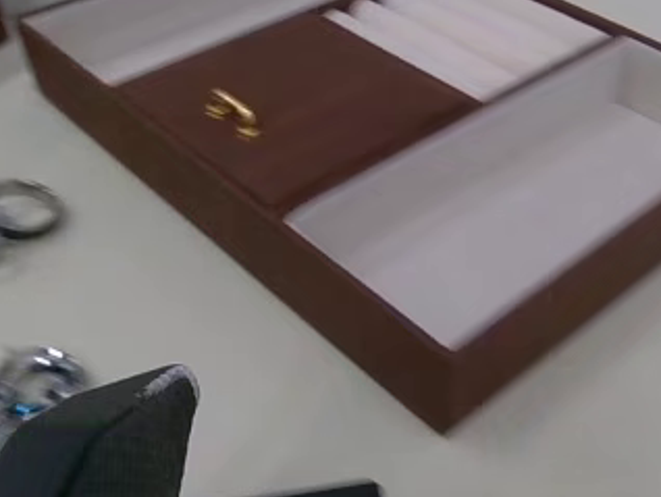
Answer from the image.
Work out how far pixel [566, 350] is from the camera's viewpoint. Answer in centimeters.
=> 19.7
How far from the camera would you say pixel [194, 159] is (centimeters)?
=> 22.6
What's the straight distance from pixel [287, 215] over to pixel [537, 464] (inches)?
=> 3.5
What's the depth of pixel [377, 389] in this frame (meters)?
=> 0.192
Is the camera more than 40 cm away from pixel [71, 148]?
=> no
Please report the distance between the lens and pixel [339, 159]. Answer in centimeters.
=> 22.8
